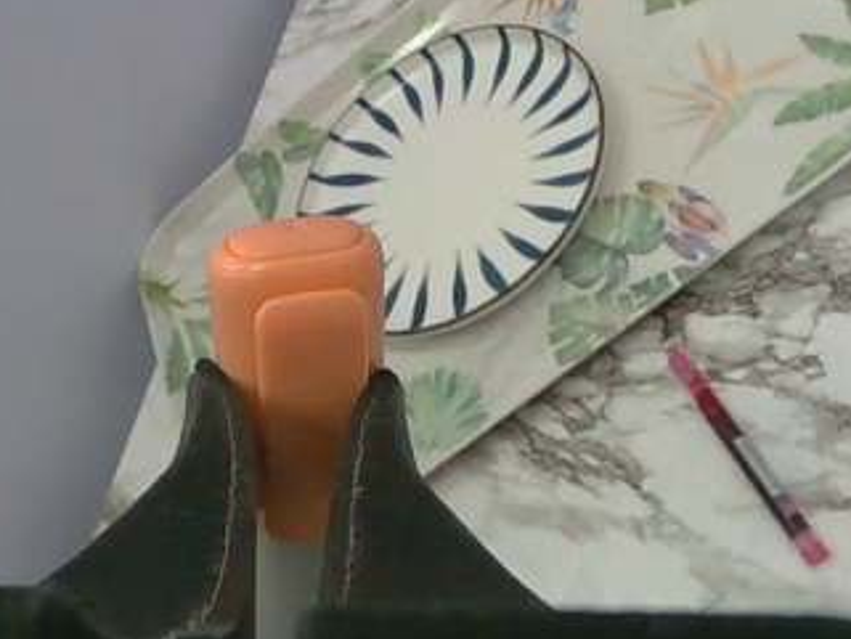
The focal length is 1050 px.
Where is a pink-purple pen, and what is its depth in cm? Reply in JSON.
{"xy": [740, 449], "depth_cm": 43.6}
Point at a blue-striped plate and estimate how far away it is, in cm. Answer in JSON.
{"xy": [470, 149], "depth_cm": 60.1}
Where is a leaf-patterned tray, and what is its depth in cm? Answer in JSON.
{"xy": [754, 64], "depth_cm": 52.5}
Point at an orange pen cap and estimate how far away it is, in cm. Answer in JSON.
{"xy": [300, 282], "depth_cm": 13.2}
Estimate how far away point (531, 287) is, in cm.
54.1
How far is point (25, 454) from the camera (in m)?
0.67
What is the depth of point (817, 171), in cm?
48.0
